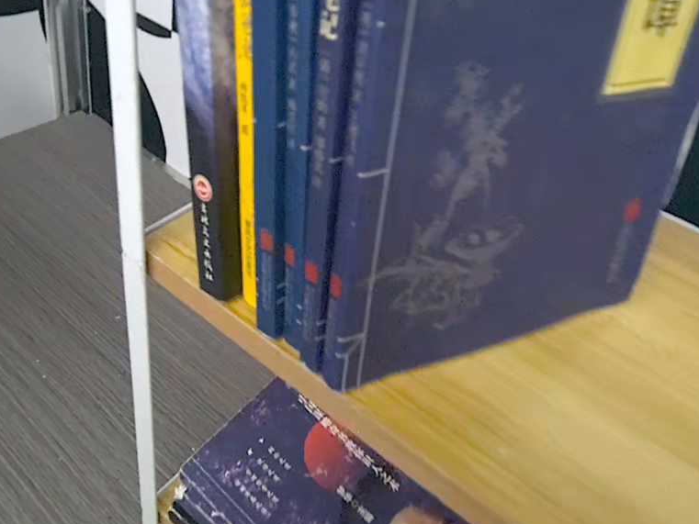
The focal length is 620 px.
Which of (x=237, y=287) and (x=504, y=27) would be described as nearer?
(x=504, y=27)

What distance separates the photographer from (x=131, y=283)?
22.7cm

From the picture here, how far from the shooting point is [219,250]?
19.8 centimetres

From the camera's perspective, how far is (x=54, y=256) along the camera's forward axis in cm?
50.0

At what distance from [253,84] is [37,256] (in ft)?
1.337

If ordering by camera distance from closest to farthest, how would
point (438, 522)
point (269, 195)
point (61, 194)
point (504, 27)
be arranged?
point (504, 27), point (269, 195), point (438, 522), point (61, 194)

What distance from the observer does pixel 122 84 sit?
18.2 cm

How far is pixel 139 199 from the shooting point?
0.671ft

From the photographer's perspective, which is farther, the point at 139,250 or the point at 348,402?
the point at 139,250

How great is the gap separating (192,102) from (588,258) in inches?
5.60

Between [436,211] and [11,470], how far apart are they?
327 millimetres

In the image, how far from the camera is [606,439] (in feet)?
0.673

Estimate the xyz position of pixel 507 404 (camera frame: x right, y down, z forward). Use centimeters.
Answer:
(4.9, 4.3, 20.7)

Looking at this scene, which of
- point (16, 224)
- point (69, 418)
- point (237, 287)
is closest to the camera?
point (237, 287)

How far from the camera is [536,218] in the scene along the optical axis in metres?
0.199

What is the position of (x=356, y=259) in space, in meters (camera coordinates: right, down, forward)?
(0.000, -0.001, 0.167)

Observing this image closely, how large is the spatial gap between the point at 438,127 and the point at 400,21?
0.029m

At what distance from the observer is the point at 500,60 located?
0.159 metres

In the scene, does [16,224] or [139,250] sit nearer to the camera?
[139,250]

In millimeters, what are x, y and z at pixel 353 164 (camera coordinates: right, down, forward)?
(-1, -22, 155)

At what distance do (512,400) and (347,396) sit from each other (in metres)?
0.055

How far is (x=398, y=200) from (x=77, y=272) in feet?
1.338

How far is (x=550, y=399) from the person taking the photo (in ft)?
0.695
